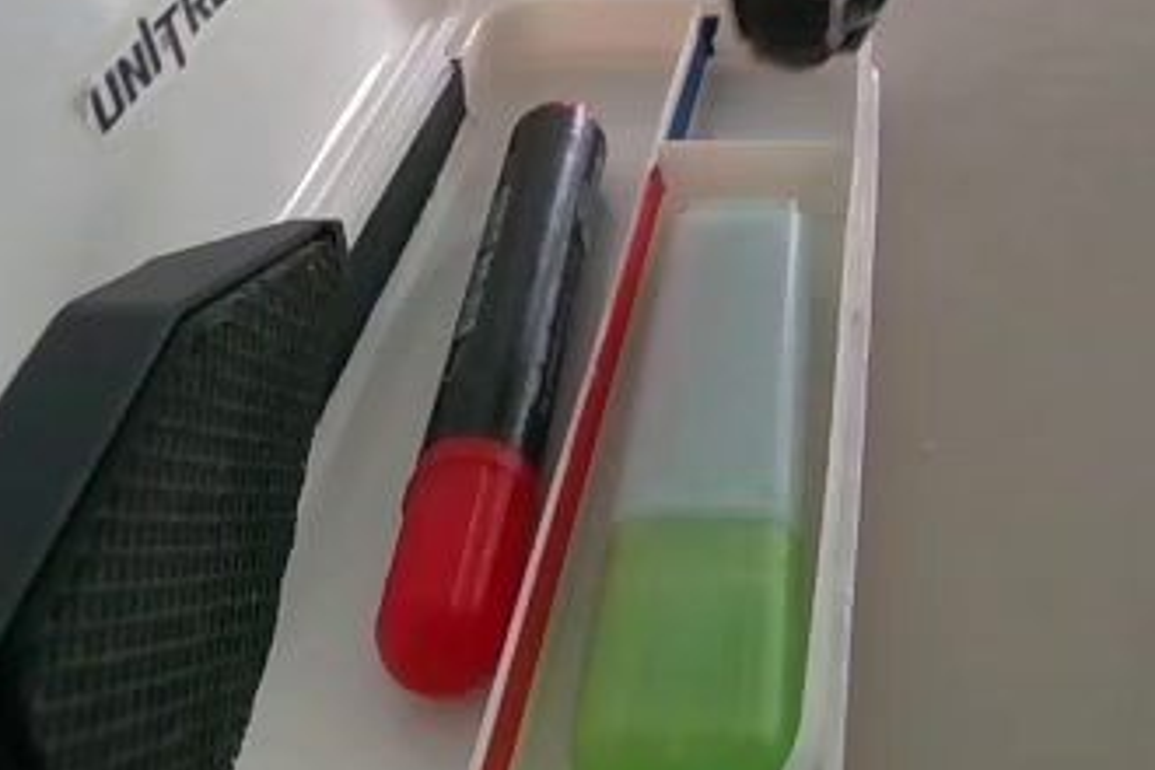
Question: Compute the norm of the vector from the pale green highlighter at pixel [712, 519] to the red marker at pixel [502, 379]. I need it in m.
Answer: 0.039 meters

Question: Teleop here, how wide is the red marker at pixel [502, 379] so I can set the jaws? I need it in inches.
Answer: I'd put it at 0.6 inches.

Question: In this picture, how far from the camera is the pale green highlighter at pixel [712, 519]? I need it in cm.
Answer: It's 17.9 centimeters away.

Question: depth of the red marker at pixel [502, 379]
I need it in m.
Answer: Approximately 0.198 meters.

